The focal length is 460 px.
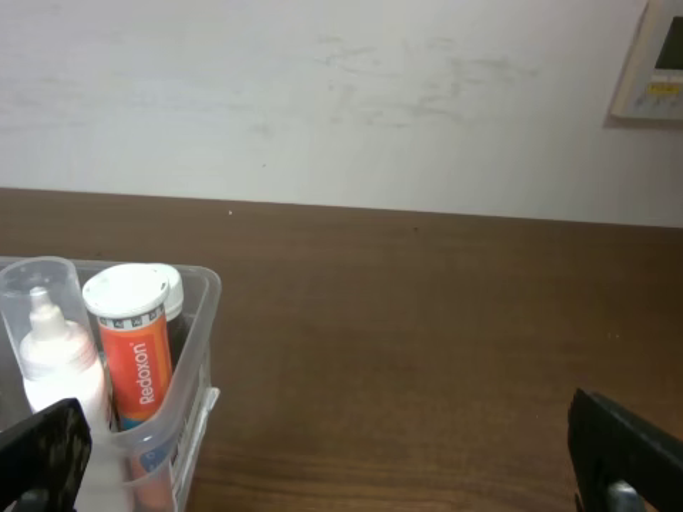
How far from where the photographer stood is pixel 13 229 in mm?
512

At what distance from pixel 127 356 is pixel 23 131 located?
1.817 feet

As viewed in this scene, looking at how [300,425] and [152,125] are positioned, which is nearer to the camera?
[300,425]

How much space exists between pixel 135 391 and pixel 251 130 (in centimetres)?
44.5

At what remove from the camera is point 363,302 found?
43.8cm

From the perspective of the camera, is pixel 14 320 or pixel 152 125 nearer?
pixel 14 320

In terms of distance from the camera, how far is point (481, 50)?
0.537 metres

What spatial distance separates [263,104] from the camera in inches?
22.35

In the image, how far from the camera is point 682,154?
1.954 ft

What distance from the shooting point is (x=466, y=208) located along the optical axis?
0.635 m

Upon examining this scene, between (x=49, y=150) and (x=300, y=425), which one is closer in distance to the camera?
(x=300, y=425)

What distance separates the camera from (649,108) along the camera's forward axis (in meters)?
0.558

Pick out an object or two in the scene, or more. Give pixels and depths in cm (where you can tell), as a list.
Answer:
- clear-capped bottle (41, 349)
- orange tube (133, 357): 18.8 cm

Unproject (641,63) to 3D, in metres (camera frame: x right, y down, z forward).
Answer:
(0.333, -0.215, 0.533)

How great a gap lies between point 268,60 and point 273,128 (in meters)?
0.081

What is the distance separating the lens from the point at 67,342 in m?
0.177

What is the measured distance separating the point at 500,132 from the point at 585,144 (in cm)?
10.7

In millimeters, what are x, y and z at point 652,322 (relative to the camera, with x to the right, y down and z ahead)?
(286, 61, 444)
